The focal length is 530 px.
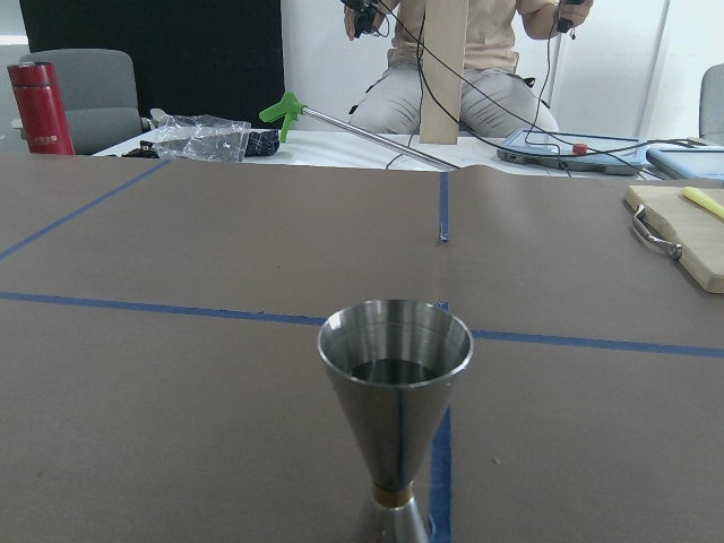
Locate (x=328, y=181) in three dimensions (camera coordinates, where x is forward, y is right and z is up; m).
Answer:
(0.689, -0.045, 0.122)

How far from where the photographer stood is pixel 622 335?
370 millimetres

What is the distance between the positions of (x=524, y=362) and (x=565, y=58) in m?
2.431

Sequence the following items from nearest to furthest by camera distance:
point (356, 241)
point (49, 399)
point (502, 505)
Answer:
point (502, 505)
point (49, 399)
point (356, 241)

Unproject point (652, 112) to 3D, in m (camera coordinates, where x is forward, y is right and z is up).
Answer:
(2.430, 1.341, 0.750)

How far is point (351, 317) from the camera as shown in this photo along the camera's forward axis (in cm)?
17.6

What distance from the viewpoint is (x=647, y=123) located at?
2455mm

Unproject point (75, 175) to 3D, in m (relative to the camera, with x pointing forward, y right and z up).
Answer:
(0.712, -0.390, 0.134)

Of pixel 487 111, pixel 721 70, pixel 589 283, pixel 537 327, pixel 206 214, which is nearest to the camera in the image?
pixel 537 327

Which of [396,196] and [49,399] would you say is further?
[396,196]

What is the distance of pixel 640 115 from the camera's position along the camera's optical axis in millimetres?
2445

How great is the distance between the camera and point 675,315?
0.395 meters

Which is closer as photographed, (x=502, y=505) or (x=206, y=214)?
(x=502, y=505)

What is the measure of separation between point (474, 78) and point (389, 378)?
1.608 metres

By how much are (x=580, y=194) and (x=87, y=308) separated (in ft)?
1.813

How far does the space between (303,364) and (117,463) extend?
0.120 meters

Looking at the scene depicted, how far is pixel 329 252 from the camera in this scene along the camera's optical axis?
494 mm

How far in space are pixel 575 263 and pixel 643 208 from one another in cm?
15.3

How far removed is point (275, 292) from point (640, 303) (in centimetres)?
28.8

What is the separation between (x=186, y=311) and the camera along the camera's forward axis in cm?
40.0

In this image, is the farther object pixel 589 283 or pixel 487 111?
pixel 487 111

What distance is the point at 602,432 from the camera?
11.27 inches

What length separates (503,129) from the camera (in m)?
1.487
